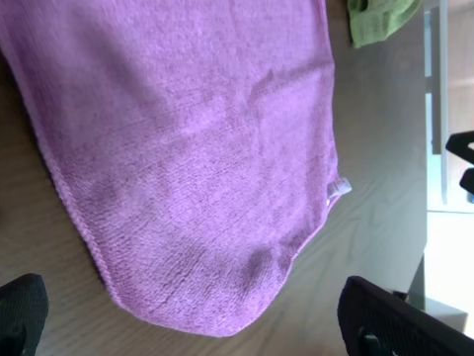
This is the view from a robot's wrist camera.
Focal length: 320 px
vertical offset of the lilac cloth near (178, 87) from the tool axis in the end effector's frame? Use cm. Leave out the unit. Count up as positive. 4.0
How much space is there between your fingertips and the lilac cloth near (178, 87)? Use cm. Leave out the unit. 11.8
